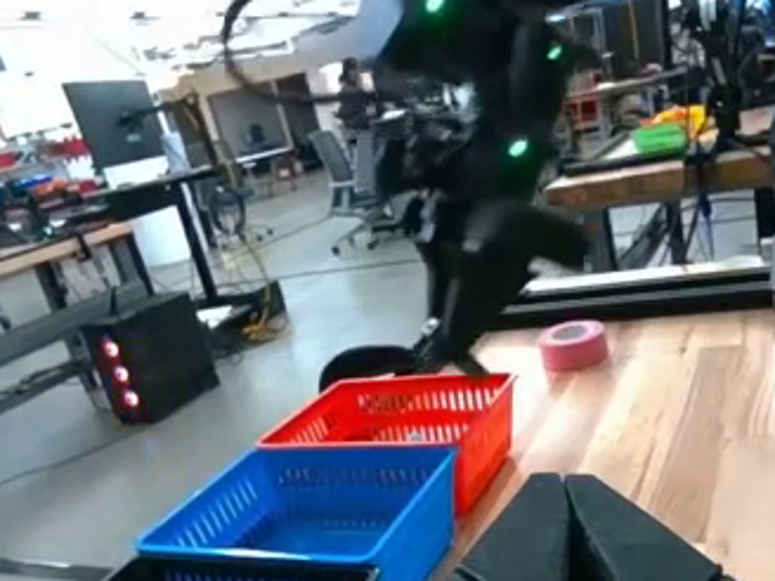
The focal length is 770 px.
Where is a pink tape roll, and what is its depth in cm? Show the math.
Pixel: (575, 348)
Opposite edges: (541, 354), (605, 338)
Apparent span = √((605 − 541)² + (354 − 338)²) = 66 px
Real span ≈ 5.8 cm
Distance = focal length × real span ÷ apparent span = 770 × 5.8 ÷ 66 = 67.7 cm
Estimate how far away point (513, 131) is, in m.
0.448
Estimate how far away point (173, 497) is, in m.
2.677
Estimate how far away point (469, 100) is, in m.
0.454
